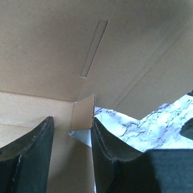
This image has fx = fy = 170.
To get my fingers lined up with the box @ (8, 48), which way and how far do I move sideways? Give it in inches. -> Left 1.4 in.
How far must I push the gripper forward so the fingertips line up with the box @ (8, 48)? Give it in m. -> ~0.006 m.
